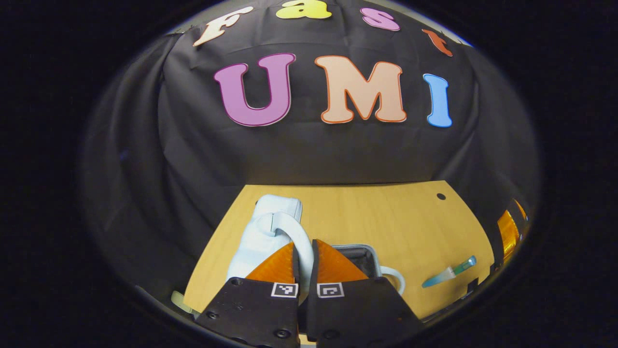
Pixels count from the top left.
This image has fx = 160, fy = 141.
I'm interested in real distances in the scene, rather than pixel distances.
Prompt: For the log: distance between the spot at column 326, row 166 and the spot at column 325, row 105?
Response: 26.2 cm.

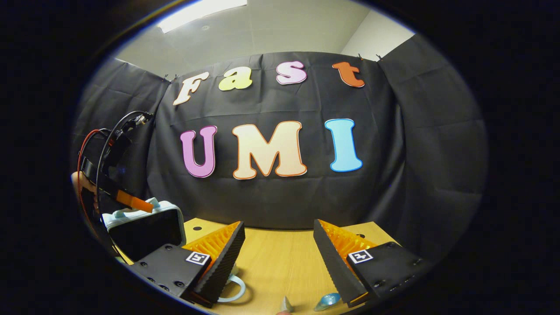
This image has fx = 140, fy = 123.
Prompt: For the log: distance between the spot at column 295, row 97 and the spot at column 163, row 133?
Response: 94.9 cm.

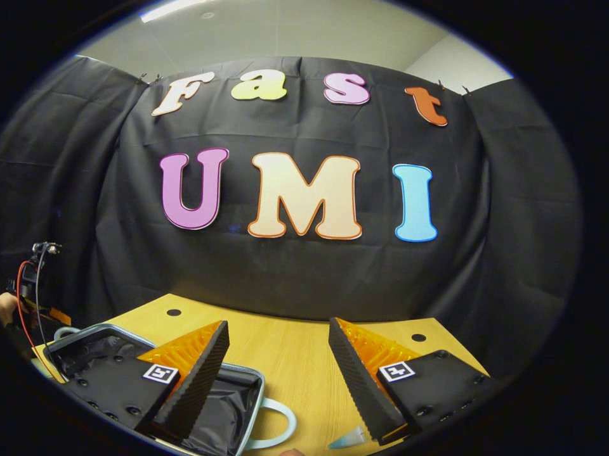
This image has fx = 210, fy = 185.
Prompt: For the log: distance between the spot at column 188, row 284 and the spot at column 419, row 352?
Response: 86.2 cm.

